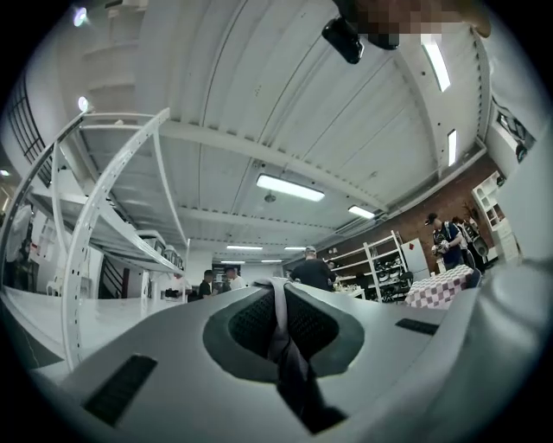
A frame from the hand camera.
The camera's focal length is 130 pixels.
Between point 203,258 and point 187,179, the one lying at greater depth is point 203,258.
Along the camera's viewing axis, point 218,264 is 4.9 metres out.
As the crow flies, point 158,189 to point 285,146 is 1.6 metres.
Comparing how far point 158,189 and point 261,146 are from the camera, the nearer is point 158,189.
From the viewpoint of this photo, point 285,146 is 1.7 metres away.
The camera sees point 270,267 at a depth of 5.2 metres.
